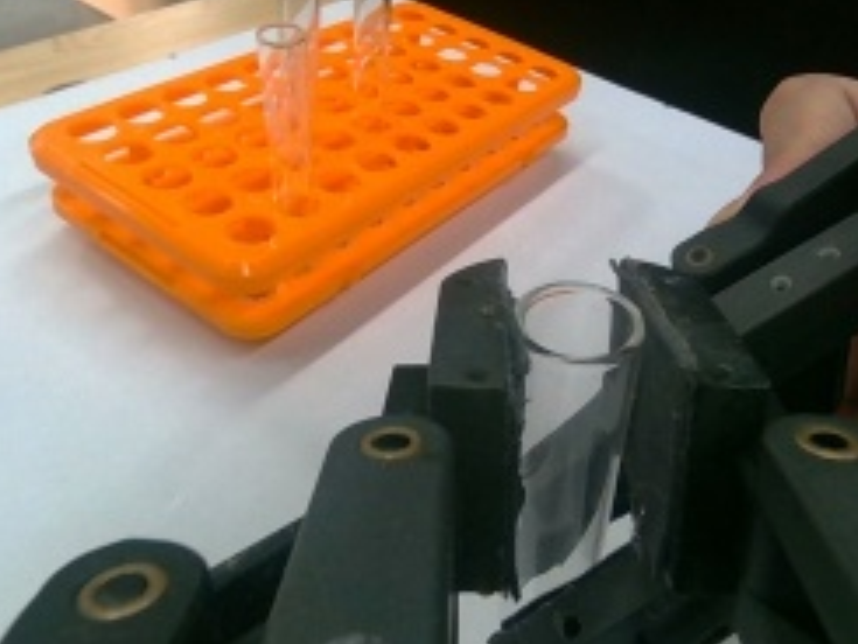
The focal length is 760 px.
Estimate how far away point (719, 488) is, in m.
0.080
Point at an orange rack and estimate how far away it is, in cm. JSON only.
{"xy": [155, 162], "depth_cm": 29.0}
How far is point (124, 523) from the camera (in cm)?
23.0
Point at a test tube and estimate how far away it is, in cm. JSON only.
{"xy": [583, 327], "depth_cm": 10.0}
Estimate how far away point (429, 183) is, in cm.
32.2
